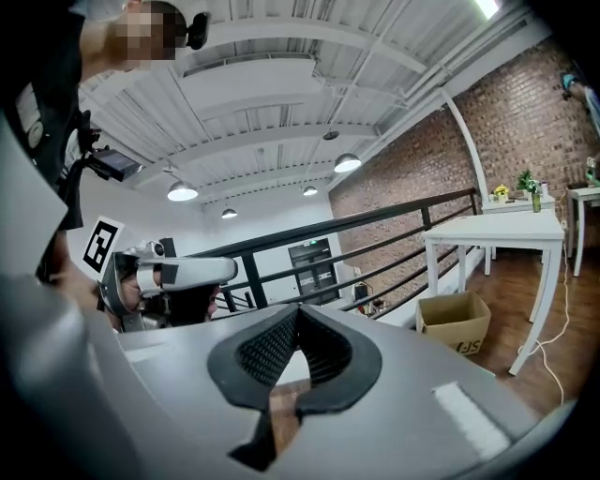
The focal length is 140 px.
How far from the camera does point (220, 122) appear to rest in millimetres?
1744

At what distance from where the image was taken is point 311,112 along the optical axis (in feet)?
6.72

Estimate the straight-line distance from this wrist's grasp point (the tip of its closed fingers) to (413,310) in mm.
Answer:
1305

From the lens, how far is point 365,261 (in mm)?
4619

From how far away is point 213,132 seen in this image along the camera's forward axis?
1.90 meters

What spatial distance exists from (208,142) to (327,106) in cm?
222.7

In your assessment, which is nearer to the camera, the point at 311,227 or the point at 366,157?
the point at 311,227

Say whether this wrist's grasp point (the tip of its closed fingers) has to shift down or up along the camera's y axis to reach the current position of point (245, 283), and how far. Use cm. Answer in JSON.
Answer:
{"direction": "down", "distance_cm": 18.9}

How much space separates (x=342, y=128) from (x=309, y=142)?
797mm

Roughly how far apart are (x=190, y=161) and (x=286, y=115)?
1901 millimetres

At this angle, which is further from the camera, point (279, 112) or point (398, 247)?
point (398, 247)

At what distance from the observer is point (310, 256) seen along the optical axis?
5.83m

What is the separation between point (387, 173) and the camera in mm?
2878

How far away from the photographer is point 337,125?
2459mm

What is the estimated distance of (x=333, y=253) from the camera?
19.154ft

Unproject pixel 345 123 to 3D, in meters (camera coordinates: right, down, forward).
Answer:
(0.962, -2.441, 2.467)

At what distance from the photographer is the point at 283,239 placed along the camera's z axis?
0.69 metres

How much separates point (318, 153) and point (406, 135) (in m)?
2.16

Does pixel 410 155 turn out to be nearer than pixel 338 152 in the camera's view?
Yes

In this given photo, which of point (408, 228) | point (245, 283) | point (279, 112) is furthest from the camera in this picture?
point (408, 228)

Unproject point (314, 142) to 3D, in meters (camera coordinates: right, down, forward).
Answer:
(0.333, -2.215, 2.947)

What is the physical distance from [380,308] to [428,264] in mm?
4341

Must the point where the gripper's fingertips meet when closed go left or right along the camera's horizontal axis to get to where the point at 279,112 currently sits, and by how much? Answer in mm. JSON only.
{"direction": "left", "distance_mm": 334}

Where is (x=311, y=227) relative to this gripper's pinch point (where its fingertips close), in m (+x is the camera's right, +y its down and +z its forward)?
(0.065, -0.106, 0.612)

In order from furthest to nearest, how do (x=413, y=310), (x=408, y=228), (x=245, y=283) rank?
(x=408, y=228)
(x=413, y=310)
(x=245, y=283)

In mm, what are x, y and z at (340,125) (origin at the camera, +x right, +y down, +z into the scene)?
(854, -2377, 2473)

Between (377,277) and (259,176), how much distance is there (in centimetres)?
474.3
